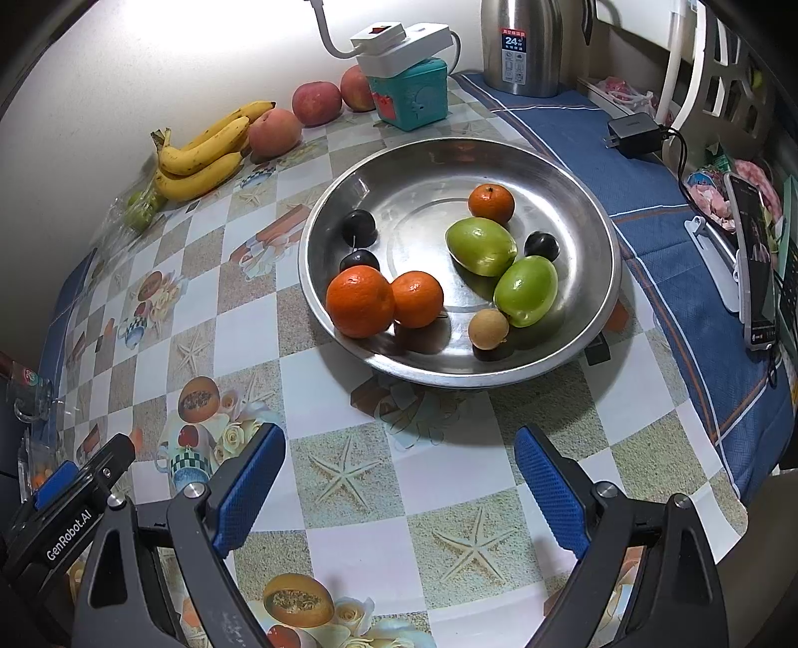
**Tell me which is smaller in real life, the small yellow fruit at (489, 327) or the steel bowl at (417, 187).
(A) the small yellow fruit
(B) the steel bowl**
(A)

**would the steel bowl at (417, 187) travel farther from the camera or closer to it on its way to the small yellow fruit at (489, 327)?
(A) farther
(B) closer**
(B)

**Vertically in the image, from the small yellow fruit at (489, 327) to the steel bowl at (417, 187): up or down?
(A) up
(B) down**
(A)

